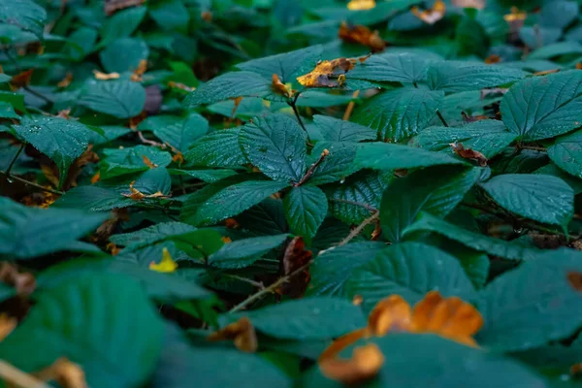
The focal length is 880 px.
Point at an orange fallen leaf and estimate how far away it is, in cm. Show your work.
Pixel: (354, 365)
Edge pixels: (323, 373), (383, 357)
Size in pixels = √((383 - 323)² + (373 - 357)²) = 62 px
Real size ≈ 2.4 cm
Depth = focal length · real size / size in pixels = 880 · 2.4 / 62 = 34.1 cm
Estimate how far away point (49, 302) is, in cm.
36.2
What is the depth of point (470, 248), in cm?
48.3
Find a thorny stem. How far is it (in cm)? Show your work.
Pixel: (269, 288)
Edge pixels: (229, 312), (312, 262)
Size in pixels = √((312 - 229)² + (312 - 262)²) = 97 px
Real size ≈ 5.4 cm
Depth = focal length · real size / size in pixels = 880 · 5.4 / 97 = 49.0 cm
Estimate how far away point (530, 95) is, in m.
0.620
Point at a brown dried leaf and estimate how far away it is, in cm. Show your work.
Pixel: (293, 265)
Edge pixels: (293, 297), (298, 236)
Size in pixels = √((298 - 293)² + (297 - 236)²) = 61 px
Real size ≈ 3.6 cm
Depth = focal length · real size / size in pixels = 880 · 3.6 / 61 = 51.9 cm
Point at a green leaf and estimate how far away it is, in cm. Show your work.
Pixel: (129, 270)
Edge pixels: (44, 272), (210, 293)
Size in pixels = √((210 - 44)² + (293 - 272)²) = 167 px
Real size ≈ 7.8 cm
Depth = focal length · real size / size in pixels = 880 · 7.8 / 167 = 41.1 cm
